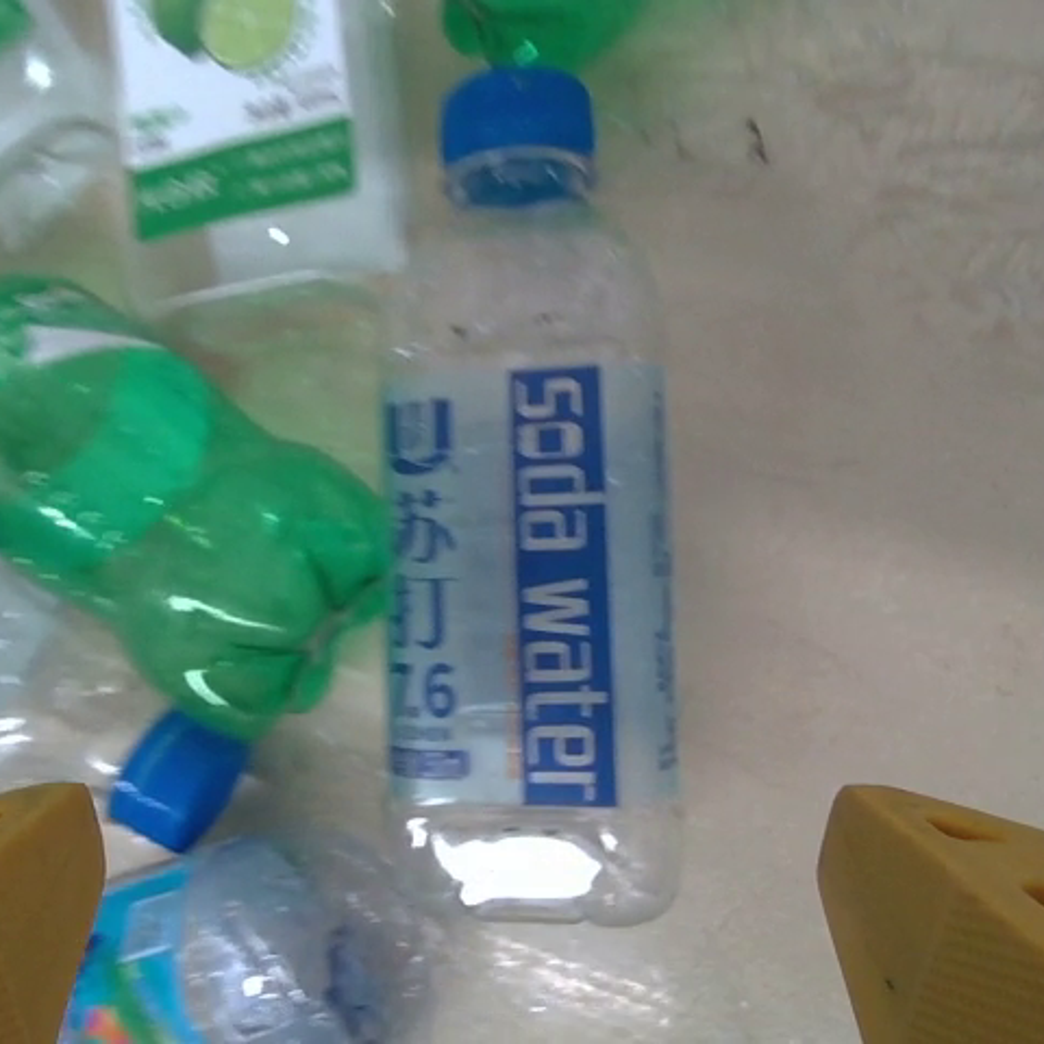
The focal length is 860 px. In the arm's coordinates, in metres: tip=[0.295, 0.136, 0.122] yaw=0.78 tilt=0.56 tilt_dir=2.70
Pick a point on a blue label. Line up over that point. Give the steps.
Blue label: at (533, 675)
Where the gripper would land: (526, 736)
Offset right in the picture ~ 0.001 m
Offset up in the picture ~ 0.011 m
Picture right, in the arm's axes = (cos(yaw), sin(yaw)) = (cos(0.78), sin(0.78)) = (0.711, 0.703)
Picture up, in the arm's axes = (-sin(yaw), cos(yaw)) = (-0.703, 0.711)
Move = offset right * picture right + offset up * picture up = 0.001 * (0.711, 0.703) + 0.011 * (-0.703, 0.711) = (-0.007, 0.009) m
Target = tip + move = (0.295, 0.136) + (-0.007, 0.009) = (0.288, 0.145) m
Distance to move = sqrt((-0.007)**2 + 0.009**2) = 0.011 m
Lined up to begin with (within 0.02 m)? 0.011 < 0.02, so yes
